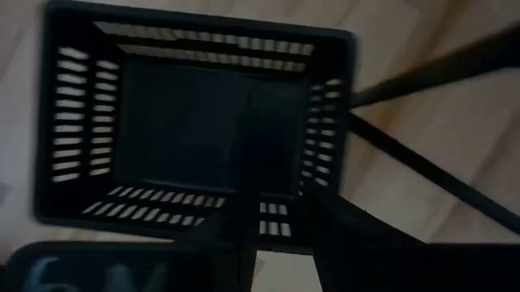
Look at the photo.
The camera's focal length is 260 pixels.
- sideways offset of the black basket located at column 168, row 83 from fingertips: 3 inches left
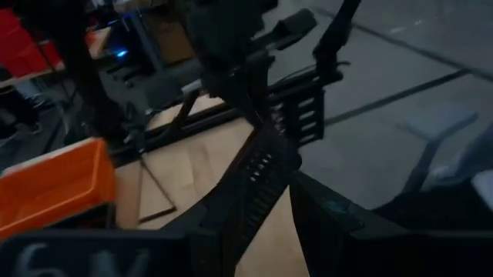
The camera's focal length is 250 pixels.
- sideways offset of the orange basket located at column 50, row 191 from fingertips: 12 inches left
